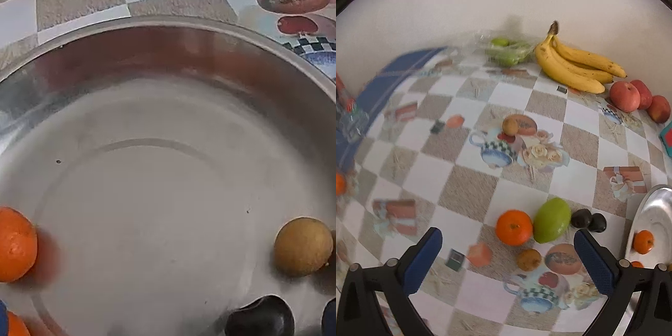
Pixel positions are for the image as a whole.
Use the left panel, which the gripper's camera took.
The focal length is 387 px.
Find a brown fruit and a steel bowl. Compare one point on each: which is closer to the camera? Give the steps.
Brown fruit: at (302, 246), depth ≈ 14.7 cm
Steel bowl: at (143, 209), depth ≈ 18.8 cm
Compare the depths: 14.7 < 18.8
Answer: brown fruit
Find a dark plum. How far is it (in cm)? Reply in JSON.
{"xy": [259, 329], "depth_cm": 13.8}
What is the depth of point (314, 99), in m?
0.166
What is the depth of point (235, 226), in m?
0.177
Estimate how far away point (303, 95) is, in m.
0.170
